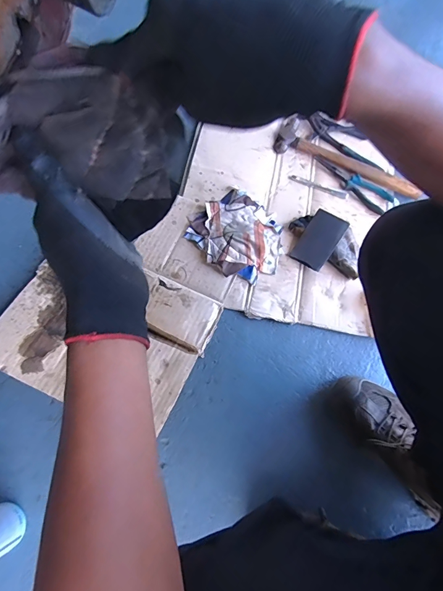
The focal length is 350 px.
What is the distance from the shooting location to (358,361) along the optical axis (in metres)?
0.665

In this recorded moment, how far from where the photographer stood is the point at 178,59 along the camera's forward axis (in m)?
0.216

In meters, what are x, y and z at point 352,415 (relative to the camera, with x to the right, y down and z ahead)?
(0.216, 0.197, 0.574)

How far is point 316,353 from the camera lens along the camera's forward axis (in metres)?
0.656

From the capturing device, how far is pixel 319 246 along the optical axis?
2.301 feet

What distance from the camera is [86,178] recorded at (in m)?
0.283

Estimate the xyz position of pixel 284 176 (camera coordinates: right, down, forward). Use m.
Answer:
(0.138, -0.258, 0.767)

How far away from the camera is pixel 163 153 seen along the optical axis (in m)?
0.294

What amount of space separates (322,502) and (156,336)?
1.269 feet

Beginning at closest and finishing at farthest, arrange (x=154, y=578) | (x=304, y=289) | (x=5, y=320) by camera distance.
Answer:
1. (x=154, y=578)
2. (x=5, y=320)
3. (x=304, y=289)

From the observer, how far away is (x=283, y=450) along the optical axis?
598mm

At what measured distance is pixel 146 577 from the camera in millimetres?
182

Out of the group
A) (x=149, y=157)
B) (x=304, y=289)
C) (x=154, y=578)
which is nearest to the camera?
(x=154, y=578)

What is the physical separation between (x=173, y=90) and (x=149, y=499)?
0.827ft

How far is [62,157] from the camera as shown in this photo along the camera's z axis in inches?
10.73

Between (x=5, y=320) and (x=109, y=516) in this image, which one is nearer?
(x=109, y=516)

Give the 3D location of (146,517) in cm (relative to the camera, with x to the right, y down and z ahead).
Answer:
(-4.3, 12.6, 19.9)

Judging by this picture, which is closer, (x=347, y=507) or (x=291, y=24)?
(x=291, y=24)

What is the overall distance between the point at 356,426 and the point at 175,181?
484mm

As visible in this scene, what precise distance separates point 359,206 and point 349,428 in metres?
0.456

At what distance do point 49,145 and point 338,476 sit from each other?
0.623m

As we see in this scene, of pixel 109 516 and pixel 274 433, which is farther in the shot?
pixel 274 433

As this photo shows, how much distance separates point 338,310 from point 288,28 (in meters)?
0.544
